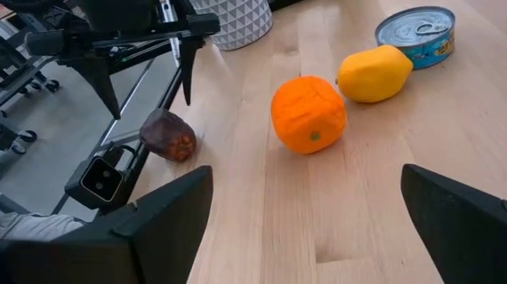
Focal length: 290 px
Prompt: Distance the end effector must still advance to come level with the tin can, in inches?
Response: 10.0 inches

Prompt: Distance the end effector must still advance to come level with the fruit at (307, 106), in inches?
Response: 6.0 inches

Prompt: In which lateral direction, left or right, does the tin can sit relative to the gripper?
Response: right

Prompt: does the gripper's pointing line pass within 2 inches of the fruit at (307, 106)
Return a boolean.
Response: true

